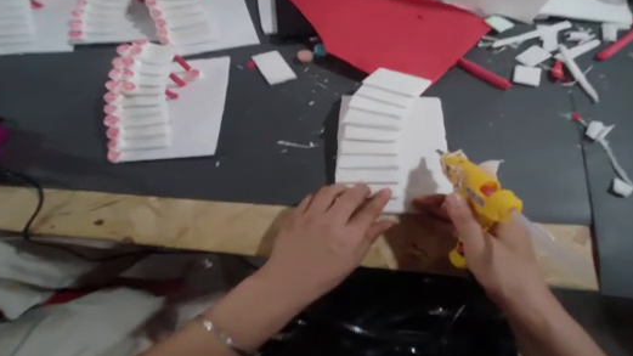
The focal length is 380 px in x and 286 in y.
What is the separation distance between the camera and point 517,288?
30.3 cm

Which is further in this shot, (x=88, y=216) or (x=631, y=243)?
(x=88, y=216)

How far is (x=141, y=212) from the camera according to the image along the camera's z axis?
1.451 feet

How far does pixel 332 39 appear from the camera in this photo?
1.541 ft

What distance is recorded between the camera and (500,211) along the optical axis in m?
0.299

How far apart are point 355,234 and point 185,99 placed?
30.7 cm

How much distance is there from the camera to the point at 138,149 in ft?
1.496

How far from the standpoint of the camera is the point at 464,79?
1.499ft

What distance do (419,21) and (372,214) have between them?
1.160 feet

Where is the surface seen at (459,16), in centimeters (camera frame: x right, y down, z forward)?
(20.2, -30.0, 48.3)

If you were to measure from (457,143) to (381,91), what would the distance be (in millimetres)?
121

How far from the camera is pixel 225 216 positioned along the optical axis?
0.428 meters

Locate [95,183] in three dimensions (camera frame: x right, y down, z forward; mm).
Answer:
(-250, 4, 460)

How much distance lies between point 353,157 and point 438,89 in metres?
0.174

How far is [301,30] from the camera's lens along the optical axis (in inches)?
19.98

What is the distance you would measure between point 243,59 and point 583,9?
1.615 ft

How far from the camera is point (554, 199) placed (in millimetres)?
393

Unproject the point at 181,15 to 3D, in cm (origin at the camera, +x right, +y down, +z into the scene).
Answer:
(-18.8, -29.9, 50.0)

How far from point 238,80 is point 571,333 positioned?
470 mm
